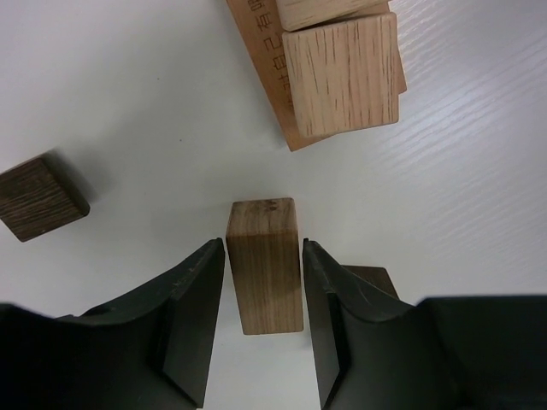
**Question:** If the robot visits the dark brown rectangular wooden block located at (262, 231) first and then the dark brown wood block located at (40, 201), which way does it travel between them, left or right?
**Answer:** Left

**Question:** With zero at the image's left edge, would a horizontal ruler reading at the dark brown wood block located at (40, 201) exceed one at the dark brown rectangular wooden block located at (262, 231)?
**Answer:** No

